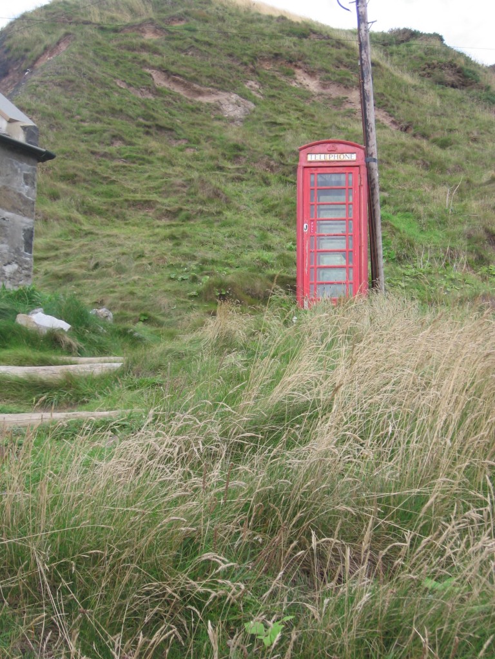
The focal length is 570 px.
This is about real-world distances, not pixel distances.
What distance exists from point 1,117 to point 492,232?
10350 mm

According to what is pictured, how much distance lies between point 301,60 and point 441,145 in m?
11.1

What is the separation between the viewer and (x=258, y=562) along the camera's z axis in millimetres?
2021

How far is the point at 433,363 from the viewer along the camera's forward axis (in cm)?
337

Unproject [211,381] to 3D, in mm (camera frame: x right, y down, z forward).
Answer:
(-230, 338, 3666)

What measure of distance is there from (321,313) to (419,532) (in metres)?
3.05

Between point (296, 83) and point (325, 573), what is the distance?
28.7 meters

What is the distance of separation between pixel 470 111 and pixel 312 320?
25.7m

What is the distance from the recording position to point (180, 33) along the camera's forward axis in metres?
28.4

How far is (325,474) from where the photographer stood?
235 centimetres

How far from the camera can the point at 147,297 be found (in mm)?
9266

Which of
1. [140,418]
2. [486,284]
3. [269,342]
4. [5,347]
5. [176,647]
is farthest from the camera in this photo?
[486,284]

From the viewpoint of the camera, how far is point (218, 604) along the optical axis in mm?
1894

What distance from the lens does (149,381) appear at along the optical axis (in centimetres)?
431

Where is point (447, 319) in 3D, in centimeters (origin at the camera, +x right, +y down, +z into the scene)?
(159, -8, 453)

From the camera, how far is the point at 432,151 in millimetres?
20156

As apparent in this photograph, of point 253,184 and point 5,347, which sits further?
point 253,184

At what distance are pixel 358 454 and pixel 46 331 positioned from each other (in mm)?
4268

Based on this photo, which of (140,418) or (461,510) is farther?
(140,418)

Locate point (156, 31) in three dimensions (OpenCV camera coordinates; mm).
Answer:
(-4522, -14780, 28219)

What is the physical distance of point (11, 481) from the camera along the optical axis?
221 centimetres

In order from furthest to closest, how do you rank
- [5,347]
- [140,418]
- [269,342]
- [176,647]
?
[5,347], [269,342], [140,418], [176,647]

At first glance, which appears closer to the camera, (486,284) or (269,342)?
(269,342)
